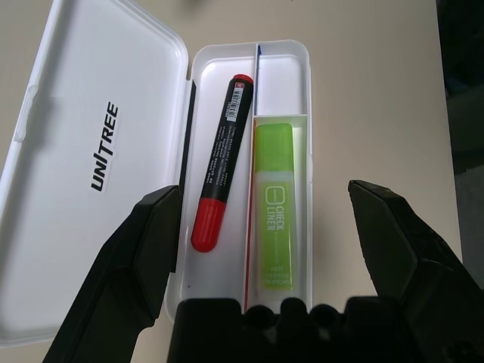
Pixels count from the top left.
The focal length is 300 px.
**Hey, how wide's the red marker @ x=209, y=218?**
1.7 cm

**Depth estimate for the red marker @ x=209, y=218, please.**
18.7 cm

